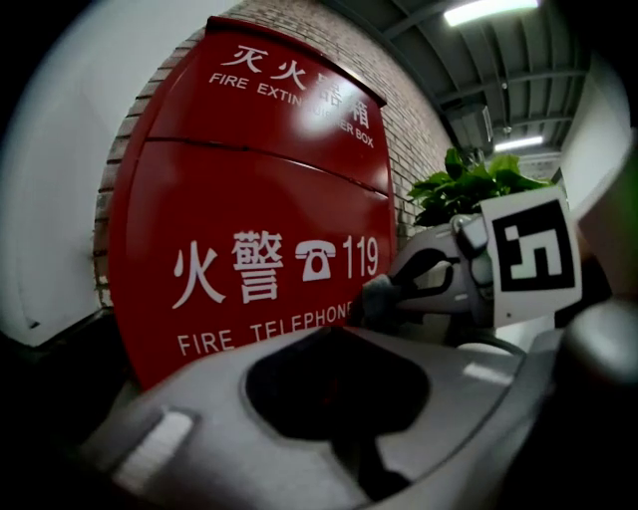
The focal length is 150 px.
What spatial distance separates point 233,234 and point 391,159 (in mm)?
743

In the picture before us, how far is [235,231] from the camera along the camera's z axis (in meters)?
0.108

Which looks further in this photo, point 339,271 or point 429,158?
point 429,158

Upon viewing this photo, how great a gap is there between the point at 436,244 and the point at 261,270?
17.0 cm

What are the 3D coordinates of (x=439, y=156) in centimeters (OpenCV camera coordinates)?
(117.5, -98.7, 117.2)

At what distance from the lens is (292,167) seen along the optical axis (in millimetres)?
133

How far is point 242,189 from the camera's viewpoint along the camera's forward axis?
10.9cm

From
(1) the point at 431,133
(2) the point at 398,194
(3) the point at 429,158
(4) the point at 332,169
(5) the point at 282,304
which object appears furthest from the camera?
(1) the point at 431,133

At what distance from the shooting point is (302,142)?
138mm

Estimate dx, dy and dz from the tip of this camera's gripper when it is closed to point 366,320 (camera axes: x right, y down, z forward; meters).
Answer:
(0.041, 0.028, 0.058)

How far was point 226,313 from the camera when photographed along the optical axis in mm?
103

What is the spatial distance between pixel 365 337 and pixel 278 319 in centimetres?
8.2

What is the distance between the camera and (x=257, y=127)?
11.0 centimetres

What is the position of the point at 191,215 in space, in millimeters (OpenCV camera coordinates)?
(-98, -27, 88)

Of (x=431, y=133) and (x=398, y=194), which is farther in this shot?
(x=431, y=133)

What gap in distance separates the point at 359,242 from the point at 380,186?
102 millimetres

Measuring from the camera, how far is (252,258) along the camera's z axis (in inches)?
4.57

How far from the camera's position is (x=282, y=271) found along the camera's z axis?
0.430 feet

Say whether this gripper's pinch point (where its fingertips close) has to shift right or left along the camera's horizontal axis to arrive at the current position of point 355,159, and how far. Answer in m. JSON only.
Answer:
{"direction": "right", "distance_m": 0.033}

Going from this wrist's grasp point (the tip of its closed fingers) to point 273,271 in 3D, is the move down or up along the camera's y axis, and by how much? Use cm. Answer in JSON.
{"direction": "up", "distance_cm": 3.7}

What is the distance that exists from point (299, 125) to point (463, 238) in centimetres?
19.9

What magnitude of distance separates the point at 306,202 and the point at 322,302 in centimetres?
10.5

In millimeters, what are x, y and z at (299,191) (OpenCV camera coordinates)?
(-25, -59, 139)

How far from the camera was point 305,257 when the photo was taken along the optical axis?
0.473 feet

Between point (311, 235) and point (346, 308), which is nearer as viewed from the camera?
point (311, 235)

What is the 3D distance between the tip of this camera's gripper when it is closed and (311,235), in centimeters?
8.2

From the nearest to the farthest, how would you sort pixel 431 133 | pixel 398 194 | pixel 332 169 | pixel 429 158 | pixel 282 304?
1. pixel 282 304
2. pixel 332 169
3. pixel 398 194
4. pixel 429 158
5. pixel 431 133
